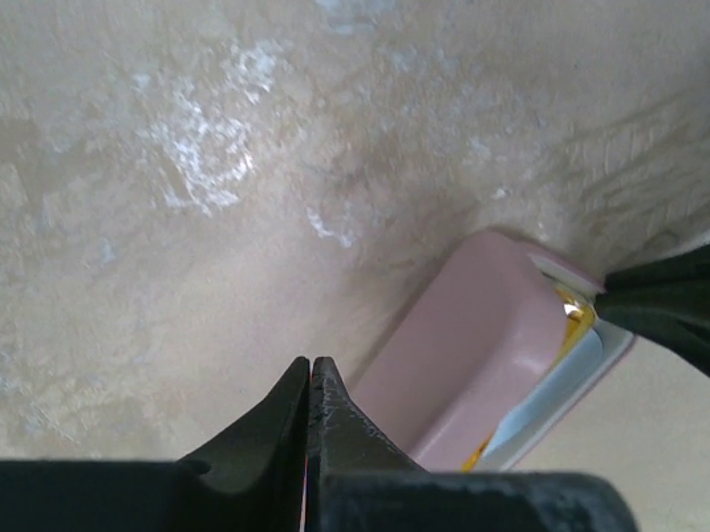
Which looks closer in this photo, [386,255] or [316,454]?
[316,454]

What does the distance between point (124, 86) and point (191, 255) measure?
2.59 inches

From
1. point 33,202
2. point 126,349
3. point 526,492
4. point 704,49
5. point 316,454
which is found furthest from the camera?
point 126,349

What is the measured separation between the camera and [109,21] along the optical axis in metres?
0.171

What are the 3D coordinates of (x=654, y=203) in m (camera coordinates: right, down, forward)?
(0.111, -0.023, 0.193)

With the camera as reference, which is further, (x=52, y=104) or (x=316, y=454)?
(x=52, y=104)

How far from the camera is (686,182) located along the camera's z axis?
0.189m

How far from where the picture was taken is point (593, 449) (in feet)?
0.791

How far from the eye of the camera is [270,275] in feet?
0.682

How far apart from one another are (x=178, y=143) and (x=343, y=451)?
144 millimetres

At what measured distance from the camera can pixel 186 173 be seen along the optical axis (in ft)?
0.628

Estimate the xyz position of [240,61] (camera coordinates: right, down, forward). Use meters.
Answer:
(-0.039, -0.069, 0.176)

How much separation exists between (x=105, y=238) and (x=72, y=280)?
2.7 cm

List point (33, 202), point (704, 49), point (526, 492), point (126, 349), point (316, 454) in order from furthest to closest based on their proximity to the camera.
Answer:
point (126, 349), point (33, 202), point (704, 49), point (316, 454), point (526, 492)

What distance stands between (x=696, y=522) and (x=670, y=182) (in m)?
0.184

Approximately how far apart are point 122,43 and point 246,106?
46 millimetres

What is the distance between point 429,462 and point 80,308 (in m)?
0.158

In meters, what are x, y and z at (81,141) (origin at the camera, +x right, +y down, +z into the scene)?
(-0.101, -0.046, 0.187)

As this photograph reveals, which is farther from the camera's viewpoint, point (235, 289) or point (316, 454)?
point (235, 289)

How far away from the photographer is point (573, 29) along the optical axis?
0.170 m

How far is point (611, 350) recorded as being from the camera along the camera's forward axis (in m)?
0.218

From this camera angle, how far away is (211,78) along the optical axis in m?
0.178

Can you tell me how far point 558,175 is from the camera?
0.621 feet
